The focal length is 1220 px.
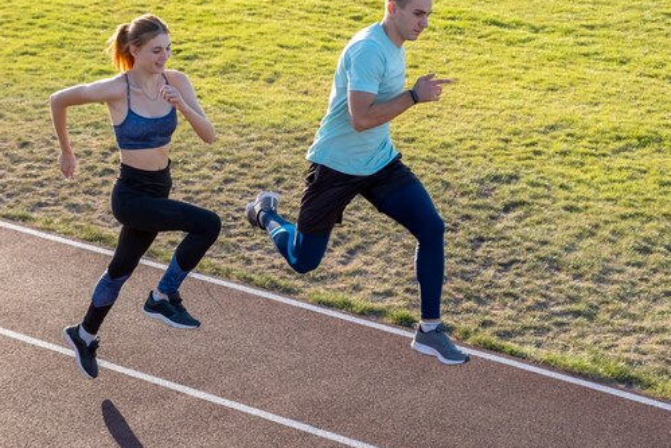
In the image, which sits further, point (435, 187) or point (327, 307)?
point (435, 187)

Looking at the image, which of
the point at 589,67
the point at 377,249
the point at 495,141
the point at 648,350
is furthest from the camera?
the point at 589,67

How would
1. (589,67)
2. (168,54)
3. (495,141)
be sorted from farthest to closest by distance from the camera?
(589,67) → (495,141) → (168,54)

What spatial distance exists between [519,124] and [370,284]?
487cm

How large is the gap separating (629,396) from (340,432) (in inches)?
83.9

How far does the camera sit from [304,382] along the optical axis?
8.38 meters

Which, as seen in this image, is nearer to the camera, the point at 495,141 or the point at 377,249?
the point at 377,249

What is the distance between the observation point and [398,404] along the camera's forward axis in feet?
26.6

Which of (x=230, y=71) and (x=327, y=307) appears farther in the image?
(x=230, y=71)

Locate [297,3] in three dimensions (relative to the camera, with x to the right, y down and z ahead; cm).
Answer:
(-61, -361, 1997)

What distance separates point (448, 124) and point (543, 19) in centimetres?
508

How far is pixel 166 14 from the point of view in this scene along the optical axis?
19.4 metres

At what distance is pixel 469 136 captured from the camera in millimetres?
13992

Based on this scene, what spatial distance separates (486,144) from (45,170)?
4.83m

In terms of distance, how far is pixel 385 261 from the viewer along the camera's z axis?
1081cm

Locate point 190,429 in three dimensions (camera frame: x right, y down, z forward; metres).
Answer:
(-0.91, 1.29, 7.69)

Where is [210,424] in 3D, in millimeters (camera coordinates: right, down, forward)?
(-793, 1271, 7769)

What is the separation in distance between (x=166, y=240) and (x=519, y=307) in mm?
3347

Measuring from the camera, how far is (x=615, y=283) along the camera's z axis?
409 inches

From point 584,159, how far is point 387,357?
5.39m

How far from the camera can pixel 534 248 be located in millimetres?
11034

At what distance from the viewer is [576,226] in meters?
11.5

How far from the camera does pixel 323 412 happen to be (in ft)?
26.1
